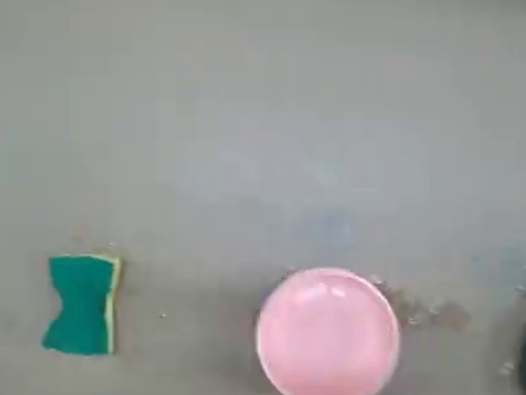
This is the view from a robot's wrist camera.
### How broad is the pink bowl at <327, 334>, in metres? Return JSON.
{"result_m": 0.142}

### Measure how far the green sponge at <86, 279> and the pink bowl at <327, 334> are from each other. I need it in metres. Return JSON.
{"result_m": 0.258}

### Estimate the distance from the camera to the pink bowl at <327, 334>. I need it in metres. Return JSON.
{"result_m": 0.527}

